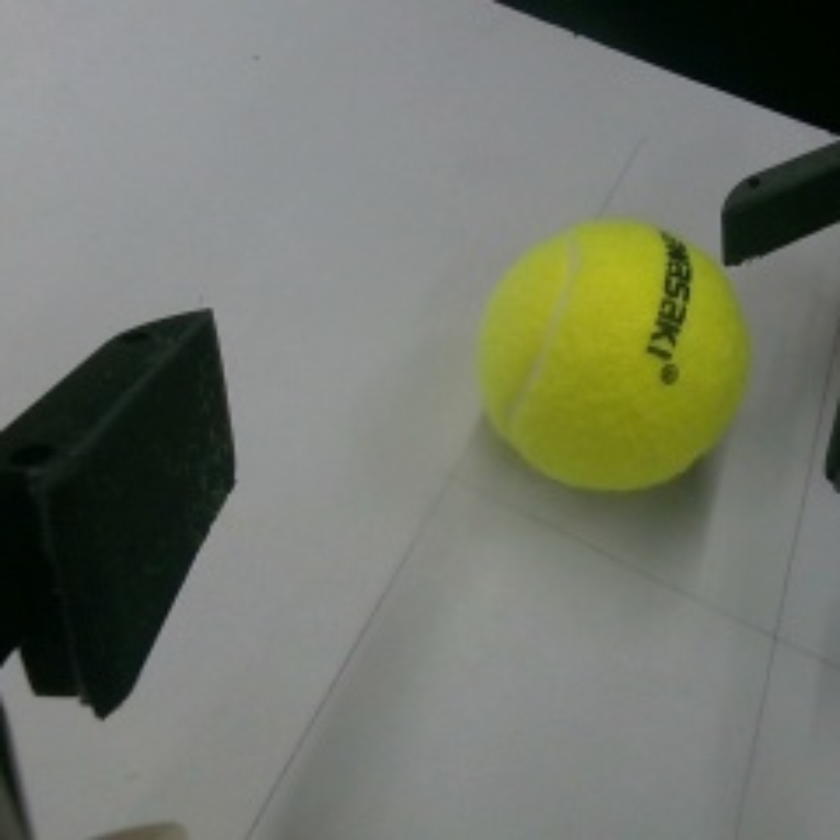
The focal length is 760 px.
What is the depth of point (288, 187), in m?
0.257
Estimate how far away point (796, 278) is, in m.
0.278
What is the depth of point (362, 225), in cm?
25.3
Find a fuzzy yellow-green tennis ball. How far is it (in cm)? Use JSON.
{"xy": [614, 341], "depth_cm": 16.1}
